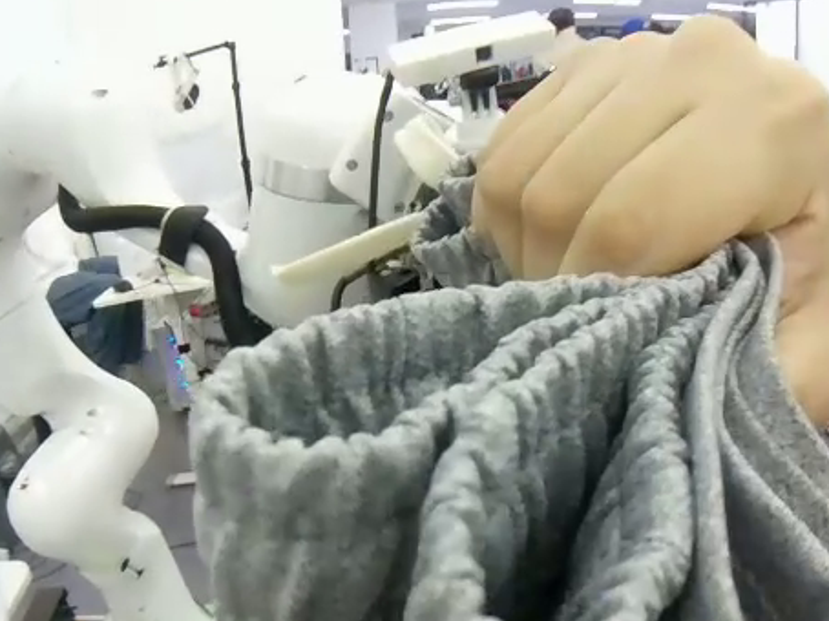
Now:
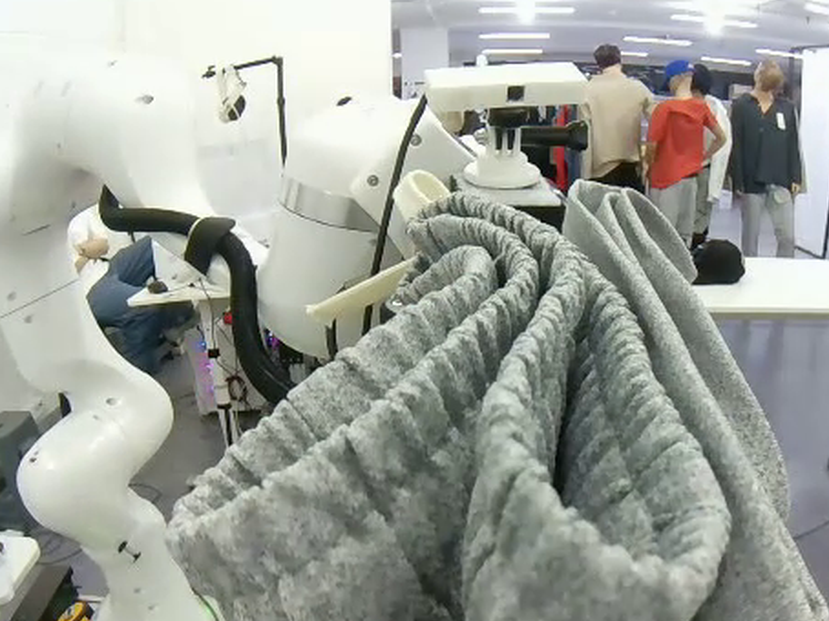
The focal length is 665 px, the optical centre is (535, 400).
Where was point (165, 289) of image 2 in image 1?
[130, 287]
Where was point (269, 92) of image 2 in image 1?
[223, 77]
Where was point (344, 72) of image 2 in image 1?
[297, 51]
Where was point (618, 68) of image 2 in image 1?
[572, 30]
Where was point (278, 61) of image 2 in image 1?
[231, 45]
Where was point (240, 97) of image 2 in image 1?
[193, 85]
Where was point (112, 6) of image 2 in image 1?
[56, 4]
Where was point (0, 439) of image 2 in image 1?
out of view
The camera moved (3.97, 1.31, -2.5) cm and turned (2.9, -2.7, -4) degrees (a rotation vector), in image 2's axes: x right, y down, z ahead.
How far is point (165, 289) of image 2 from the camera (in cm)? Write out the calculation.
Same point in image 1: (130, 287)
Lens distortion: too large to triangulate
Depth by eye ~ 205.7 cm
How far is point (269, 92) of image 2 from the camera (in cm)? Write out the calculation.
Same point in image 1: (223, 77)
Lens distortion: too large to triangulate
Depth by eye ~ 218.0 cm
